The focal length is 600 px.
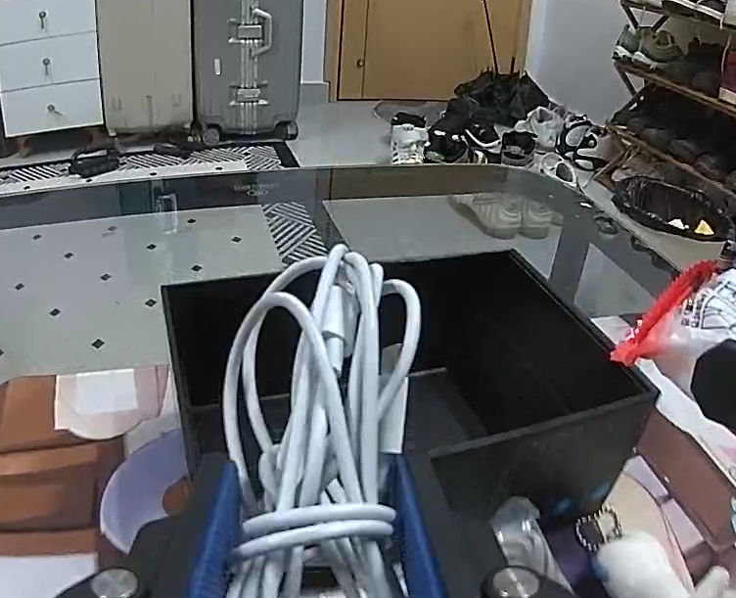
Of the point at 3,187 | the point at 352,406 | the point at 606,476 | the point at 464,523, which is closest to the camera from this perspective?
the point at 464,523

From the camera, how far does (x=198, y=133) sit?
1.888 metres

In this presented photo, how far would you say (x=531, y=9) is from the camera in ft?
8.027

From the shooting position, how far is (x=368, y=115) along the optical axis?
231.6 cm

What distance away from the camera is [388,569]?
10.8 centimetres

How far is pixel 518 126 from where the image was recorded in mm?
2199

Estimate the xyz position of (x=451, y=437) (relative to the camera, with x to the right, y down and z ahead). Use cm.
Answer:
(4.3, 7.1, 30.0)

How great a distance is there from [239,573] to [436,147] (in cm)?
177.0

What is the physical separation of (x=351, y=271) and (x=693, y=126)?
1821 mm

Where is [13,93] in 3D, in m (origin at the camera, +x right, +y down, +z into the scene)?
(-1.123, -0.674, 1.606)

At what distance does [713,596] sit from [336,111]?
7.664ft

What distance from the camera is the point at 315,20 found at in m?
2.238

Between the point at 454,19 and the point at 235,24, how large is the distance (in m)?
1.096

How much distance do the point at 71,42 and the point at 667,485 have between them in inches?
75.64

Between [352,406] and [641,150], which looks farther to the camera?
[641,150]

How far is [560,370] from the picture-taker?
268mm

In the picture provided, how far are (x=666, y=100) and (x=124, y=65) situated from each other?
1729 mm

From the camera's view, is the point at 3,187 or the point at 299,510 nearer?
the point at 299,510

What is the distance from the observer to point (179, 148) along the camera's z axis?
6.037 ft

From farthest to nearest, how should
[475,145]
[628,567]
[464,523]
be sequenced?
[475,145], [628,567], [464,523]

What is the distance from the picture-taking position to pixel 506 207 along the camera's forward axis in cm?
57.7

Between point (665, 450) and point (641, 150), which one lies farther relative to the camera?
point (641, 150)

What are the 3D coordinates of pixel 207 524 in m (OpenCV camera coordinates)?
(-0.027, 0.038, 0.094)
